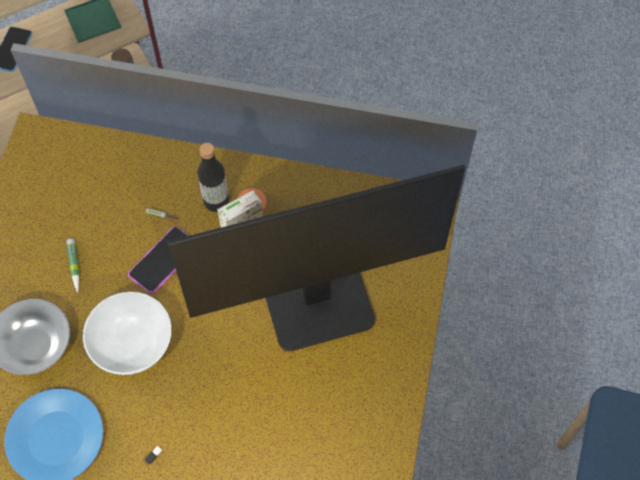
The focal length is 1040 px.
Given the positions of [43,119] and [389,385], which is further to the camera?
[43,119]

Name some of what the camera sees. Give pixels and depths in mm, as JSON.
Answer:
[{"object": "plate", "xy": [53, 435], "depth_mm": 2164}, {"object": "bottle", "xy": [212, 179], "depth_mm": 2275}]

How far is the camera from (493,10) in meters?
3.615

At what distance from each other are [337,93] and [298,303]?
4.369 feet

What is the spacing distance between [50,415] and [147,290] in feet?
1.115

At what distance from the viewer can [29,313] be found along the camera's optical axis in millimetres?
2265

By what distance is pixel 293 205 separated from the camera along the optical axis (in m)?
2.412

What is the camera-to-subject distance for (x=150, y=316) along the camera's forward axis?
89.18 inches

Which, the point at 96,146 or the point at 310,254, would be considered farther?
the point at 96,146

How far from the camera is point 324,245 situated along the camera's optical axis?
201.8 centimetres

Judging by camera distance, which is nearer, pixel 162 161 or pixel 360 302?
pixel 360 302

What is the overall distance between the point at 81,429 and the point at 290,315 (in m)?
0.504

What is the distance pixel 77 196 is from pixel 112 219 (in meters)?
0.106

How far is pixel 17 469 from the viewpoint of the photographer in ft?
6.937

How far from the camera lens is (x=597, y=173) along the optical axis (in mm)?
3324

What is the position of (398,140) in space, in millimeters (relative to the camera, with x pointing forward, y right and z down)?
(2442, 185, -235)

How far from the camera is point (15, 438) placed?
7.057 ft

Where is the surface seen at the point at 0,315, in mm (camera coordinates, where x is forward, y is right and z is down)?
(2230, -688, 163)
